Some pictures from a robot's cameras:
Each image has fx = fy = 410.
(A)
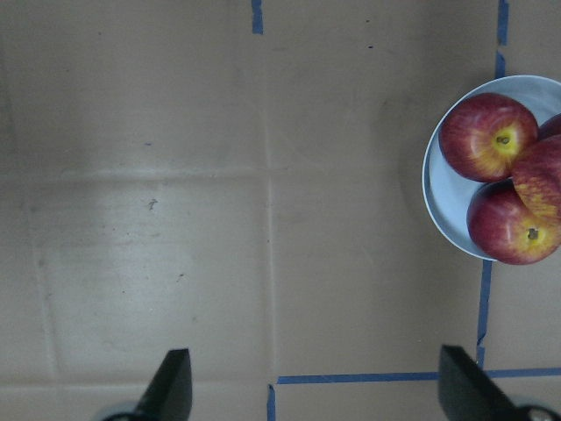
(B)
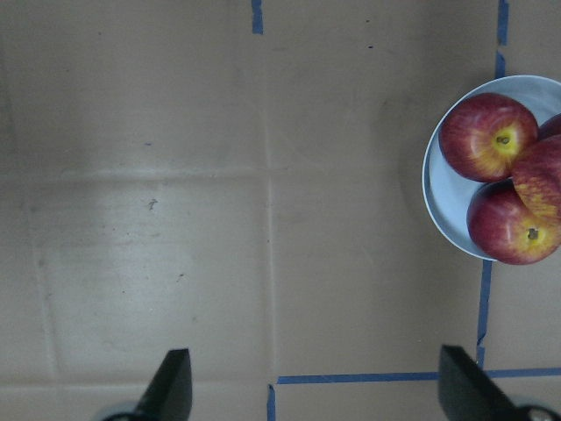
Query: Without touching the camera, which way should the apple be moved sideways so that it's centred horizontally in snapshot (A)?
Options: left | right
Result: left
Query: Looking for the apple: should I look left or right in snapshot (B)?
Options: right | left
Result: right
